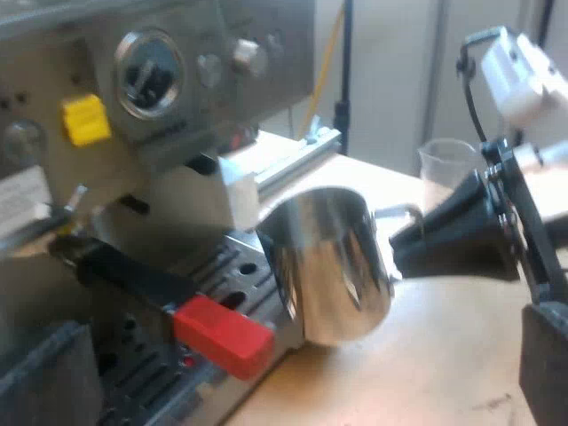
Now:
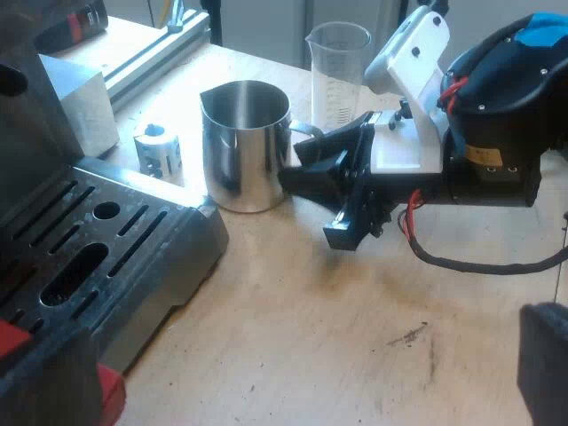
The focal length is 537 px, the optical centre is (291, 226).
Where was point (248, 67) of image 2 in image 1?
[365, 173]
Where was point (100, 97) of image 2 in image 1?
[251, 188]
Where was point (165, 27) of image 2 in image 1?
[303, 140]
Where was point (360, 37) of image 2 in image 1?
[466, 152]
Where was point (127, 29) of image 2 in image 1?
[274, 140]
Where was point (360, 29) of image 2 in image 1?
[466, 146]
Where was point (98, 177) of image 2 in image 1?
[244, 245]
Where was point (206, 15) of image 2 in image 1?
[338, 133]
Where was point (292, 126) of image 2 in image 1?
[400, 217]
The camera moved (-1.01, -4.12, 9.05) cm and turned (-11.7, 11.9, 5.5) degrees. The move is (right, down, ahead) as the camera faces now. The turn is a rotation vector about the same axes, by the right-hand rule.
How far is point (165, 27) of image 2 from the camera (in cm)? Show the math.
Match in image 1: (303, 140)
Lens distortion: small
With the camera's turn undone = (303, 140) rotated by (11.7, -11.9, -5.5) degrees = (173, 24)
Parallax in x = 173 - 165 = 8 px, too small to triangulate
Depth ~ 65.8 cm
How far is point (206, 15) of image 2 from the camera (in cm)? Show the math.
Match in image 1: (338, 133)
Lens distortion: small
With the camera's turn undone = (338, 133) rotated by (11.7, -11.9, -5.5) degrees = (210, 14)
Parallax in x = 210 - 206 = 4 px, too small to triangulate
Depth ~ 69.0 cm
